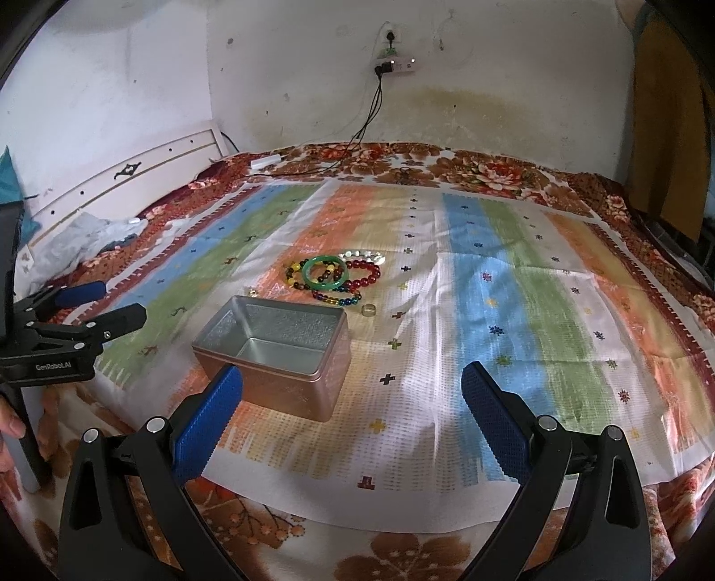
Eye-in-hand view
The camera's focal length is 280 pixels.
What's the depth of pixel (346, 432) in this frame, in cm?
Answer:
22.8 cm
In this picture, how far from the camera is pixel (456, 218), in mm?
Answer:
624 mm
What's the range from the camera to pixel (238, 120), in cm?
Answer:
114.3 cm
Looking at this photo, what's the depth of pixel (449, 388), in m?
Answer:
0.273 m
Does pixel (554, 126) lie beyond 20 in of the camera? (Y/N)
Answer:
Y
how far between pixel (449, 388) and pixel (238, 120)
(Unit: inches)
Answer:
59.7 in
